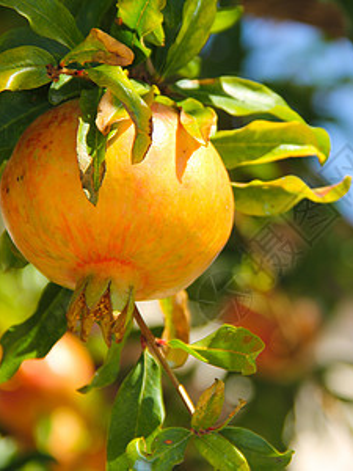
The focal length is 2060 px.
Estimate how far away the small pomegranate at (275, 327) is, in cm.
203.7
